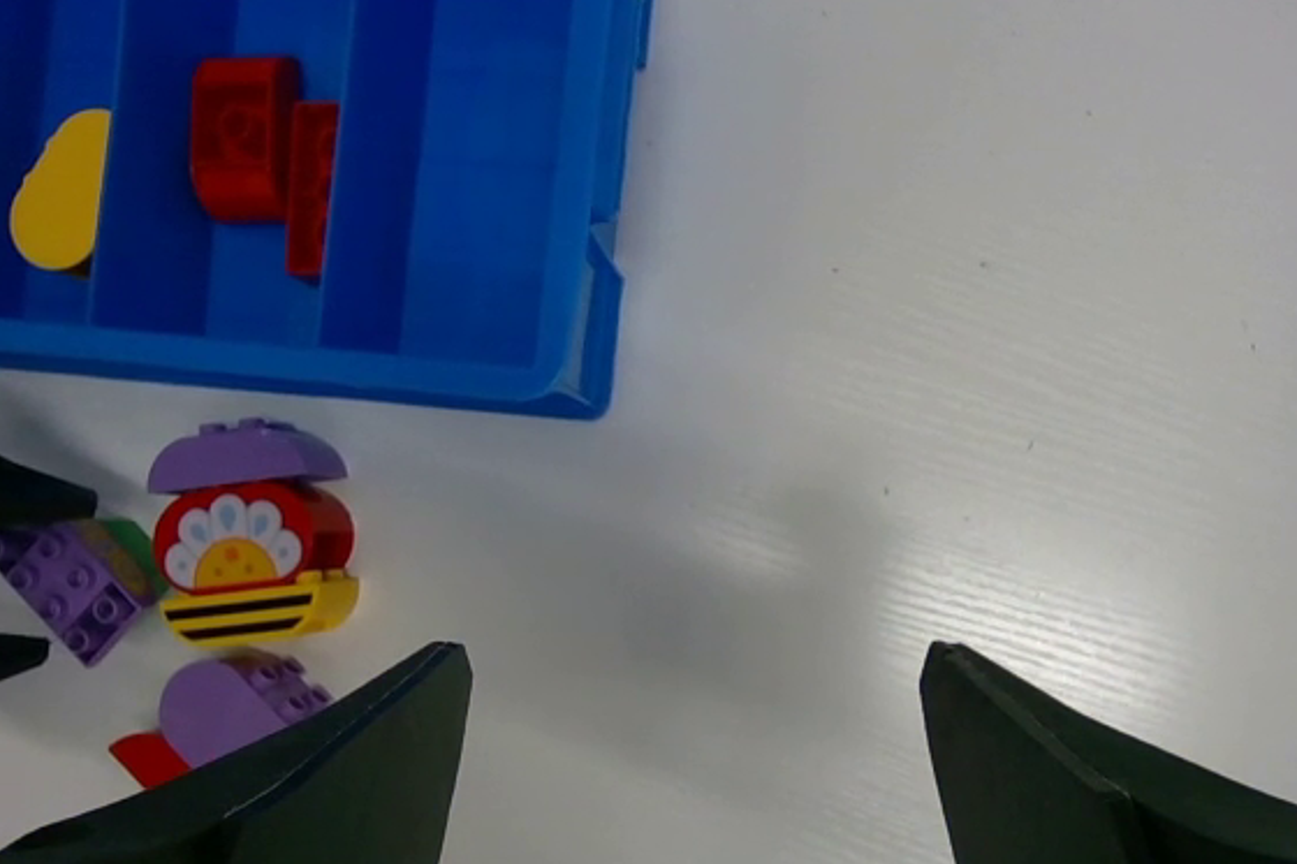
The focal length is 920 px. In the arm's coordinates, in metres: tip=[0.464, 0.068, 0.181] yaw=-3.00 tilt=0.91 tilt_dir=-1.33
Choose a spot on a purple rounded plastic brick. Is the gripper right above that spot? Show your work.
Purple rounded plastic brick: at (258, 450)
Going straight down, the gripper lands at: (758, 618)
Offset right in the image ≈ -0.179 m
Offset up in the image ≈ 0.061 m
Image right, in the arm's axes = (cos(yaw), sin(yaw)) = (cos(-3.00), sin(-3.00)) = (-0.990, -0.141)
Image up, in the arm's axes = (-sin(yaw), cos(yaw)) = (0.141, -0.990)
Move = offset right × image right + offset up × image up = -0.179 × (-0.990, -0.141) + 0.061 × (0.141, -0.990) = (0.186, -0.035) m
New position = tip + move = (0.464, 0.068) + (0.186, -0.035) = (0.650, 0.033) m
Length of the move = √(0.186² + (-0.035)²) = 0.189 m
Lined up (within 0.02 m)? 0.189 ≥ 0.02, so no
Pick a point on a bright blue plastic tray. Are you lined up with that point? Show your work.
Bright blue plastic tray: at (469, 290)
Going straight down, the gripper lands at: (758, 618)
Offset right in the image ≈ -0.110 m
Offset up in the image ≈ 0.126 m
Image right, in the arm's axes = (cos(yaw), sin(yaw)) = (cos(-3.00), sin(-3.00)) = (-0.990, -0.141)
Image up, in the arm's axes = (-sin(yaw), cos(yaw)) = (0.141, -0.990)
Move = offset right × image right + offset up × image up = -0.110 × (-0.990, -0.141) + 0.126 × (0.141, -0.990) = (0.127, -0.109) m
New position = tip + move = (0.464, 0.068) + (0.127, -0.109) = (0.591, -0.041) m
Length of the move = √(0.127² + (-0.109)²) = 0.167 m
Lined up (within 0.02 m)? 0.167 ≥ 0.02, so no
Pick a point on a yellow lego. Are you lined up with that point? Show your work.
Yellow lego: at (313, 603)
Going straight down, the gripper lands at: (758, 618)
Offset right in the image ≈ -0.159 m
Offset up in the image ≈ 0.005 m
Image right, in the arm's axes = (cos(yaw), sin(yaw)) = (cos(-3.00), sin(-3.00)) = (-0.990, -0.141)
Image up, in the arm's axes = (-sin(yaw), cos(yaw)) = (0.141, -0.990)
Move = offset right × image right + offset up × image up = -0.159 × (-0.990, -0.141) + 0.005 × (0.141, -0.990) = (0.158, 0.017) m
New position = tip + move = (0.464, 0.068) + (0.158, 0.017) = (0.622, 0.085) m
Length of the move = √(0.158² + 0.017²) = 0.159 m
Lined up (within 0.02 m)? 0.159 ≥ 0.02, so no
